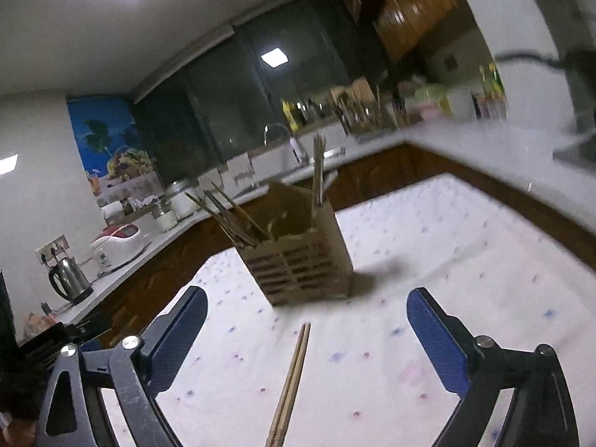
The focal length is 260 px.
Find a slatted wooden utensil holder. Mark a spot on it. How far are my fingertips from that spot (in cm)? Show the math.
Where the fingertips would meet: at (307, 286), depth ≈ 12.9 cm
Slatted wooden utensil holder: at (305, 264), depth ≈ 35.9 cm
Forward = object depth - fingertip depth = 35.9 - 12.9 = 23.0 cm
Right of the fingertips ≈ -0.1 cm
Down from the fingertips ≈ 3.1 cm
Distance = √(forward² + right² + down²) = √(23.0² + (-0.1)² + 3.1²) = 23.2 cm
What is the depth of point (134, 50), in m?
1.403
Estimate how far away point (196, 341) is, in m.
0.384
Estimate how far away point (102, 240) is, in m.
1.060
